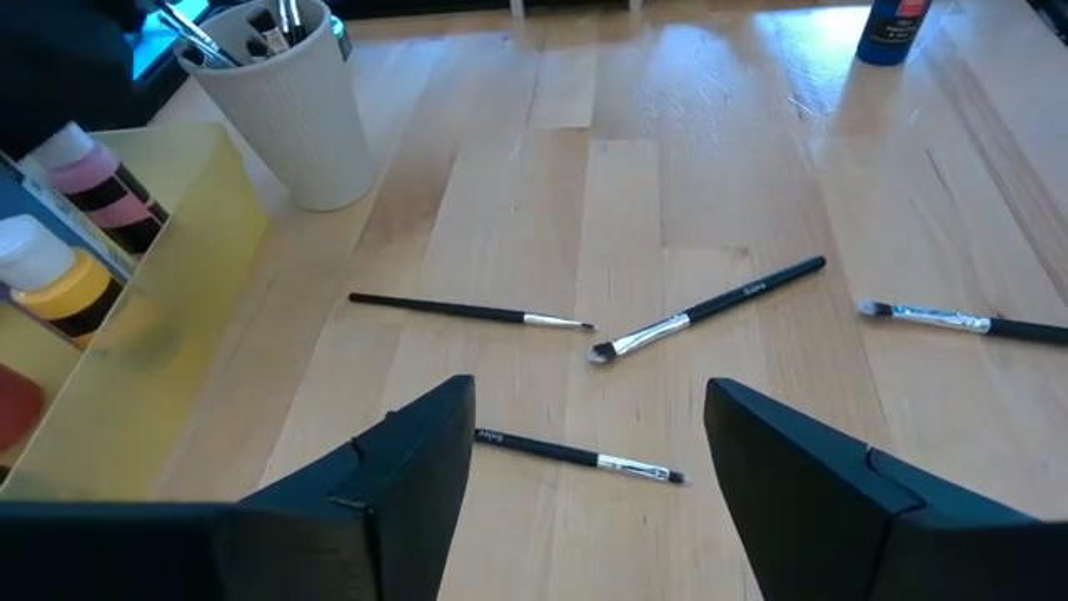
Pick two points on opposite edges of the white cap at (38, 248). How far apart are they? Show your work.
True size ≈ 2.9 cm
Edge pixels: (38, 221), (38, 289)
Apparent size = 289 − 221 = 68 px
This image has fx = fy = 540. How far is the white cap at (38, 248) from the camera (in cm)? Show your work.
Distance = focal length × true size ÷ apparent size = 540 × 2.9 ÷ 68 = 23.0 cm
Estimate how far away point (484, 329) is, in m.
0.288
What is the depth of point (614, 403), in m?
0.254
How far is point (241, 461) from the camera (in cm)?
25.9
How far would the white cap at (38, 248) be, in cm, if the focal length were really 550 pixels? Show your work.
Distance = focal length × true size ÷ apparent size = 550 × 2.9 ÷ 68 = 23.5 cm
